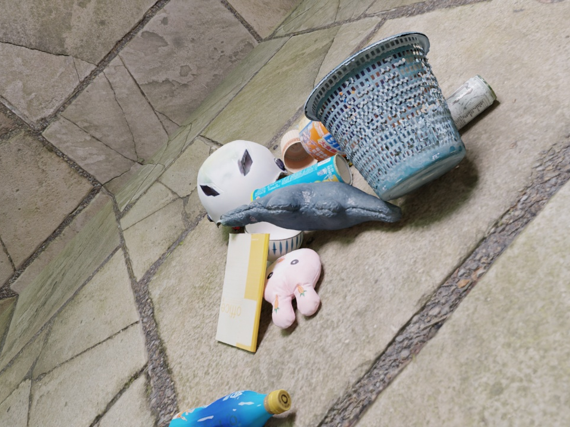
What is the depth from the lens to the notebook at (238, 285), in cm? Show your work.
Opposite edges: (252, 233), (237, 347)
Real size across the view ≈ 21.1 cm
Size in pixels = √((252 − 237)² + (347 − 233)²) = 115 px
Focal length ≈ 540 px
Depth = focal length × real size / size in pixels = 540 × 21.1 / 115 = 99.1 cm
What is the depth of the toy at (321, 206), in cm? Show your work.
Opposite edges: (221, 215), (401, 215)
Real size across the view ≈ 32.7 cm
Size in pixels = 401 − 221 = 180 px
Depth = focal length × real size / size in pixels = 540 × 32.7 / 180 = 98.1 cm
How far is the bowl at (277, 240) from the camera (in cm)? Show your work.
Opposite edges: (244, 228), (302, 241)
Real size across the view ≈ 11.6 cm
Size in pixels = √((302 − 244)² + (241 − 228)²) = 59 px
Depth = focal length × real size / size in pixels = 540 × 11.6 / 59 = 106.2 cm
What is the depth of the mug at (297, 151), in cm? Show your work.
Opposite edges: (285, 133), (307, 167)
Real size across the view ≈ 9.8 cm
Size in pixels = √((307 − 285)² + (167 − 133)²) = 40 px
Depth = focal length × real size / size in pixels = 540 × 9.8 / 40 = 132.3 cm
